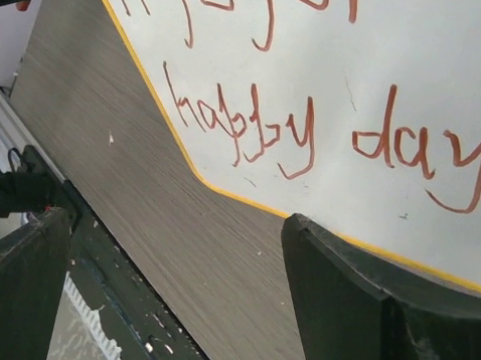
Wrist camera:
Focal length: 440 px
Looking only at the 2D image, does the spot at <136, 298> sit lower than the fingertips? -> yes
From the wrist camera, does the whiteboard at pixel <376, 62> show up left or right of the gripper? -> right
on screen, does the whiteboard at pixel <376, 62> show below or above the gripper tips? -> above
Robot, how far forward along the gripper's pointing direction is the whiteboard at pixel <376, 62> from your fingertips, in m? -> 0.088 m
